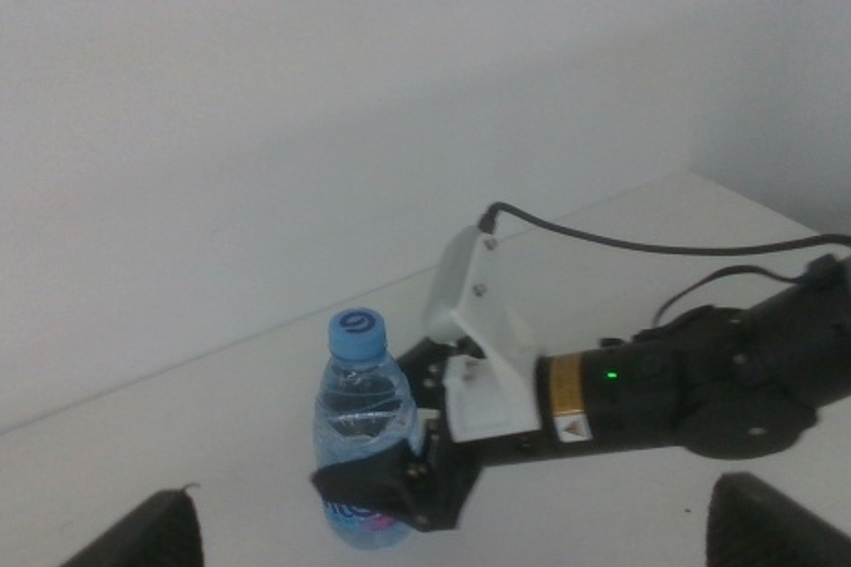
how far ahead of the gripper tips is the bottle at (365,405) along its axis
Report lengths in cm.

30.5cm

How should I move, left or right, to get my gripper in line with the bottle at (365,405)?

Left

